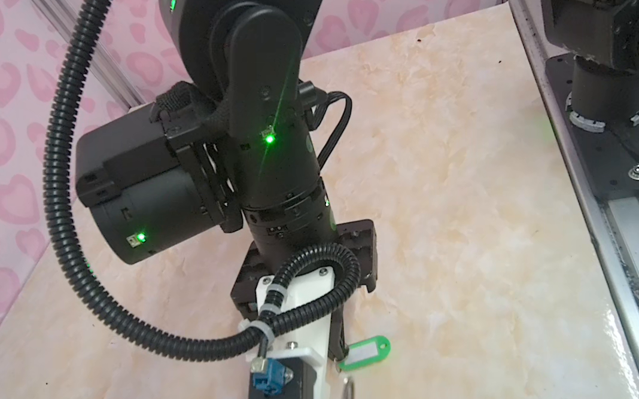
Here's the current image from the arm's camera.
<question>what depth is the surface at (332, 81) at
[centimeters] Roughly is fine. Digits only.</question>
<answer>62</answer>
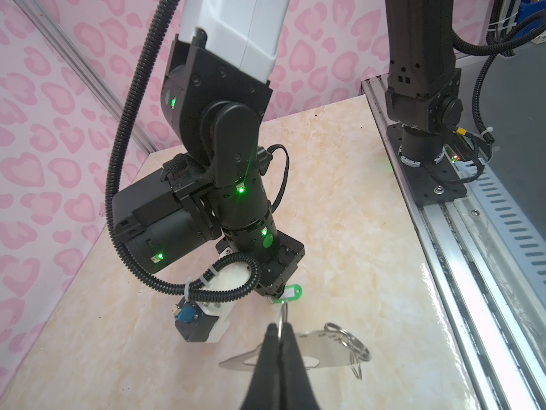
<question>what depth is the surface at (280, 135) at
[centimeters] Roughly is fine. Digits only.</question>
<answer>61</answer>
